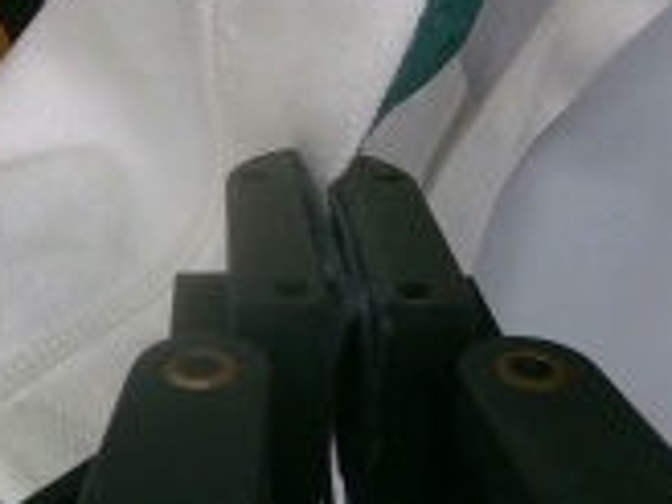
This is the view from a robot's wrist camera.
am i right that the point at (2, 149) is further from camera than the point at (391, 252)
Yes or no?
yes

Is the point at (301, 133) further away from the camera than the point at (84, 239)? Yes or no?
no

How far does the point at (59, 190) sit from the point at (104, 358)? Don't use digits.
three centimetres

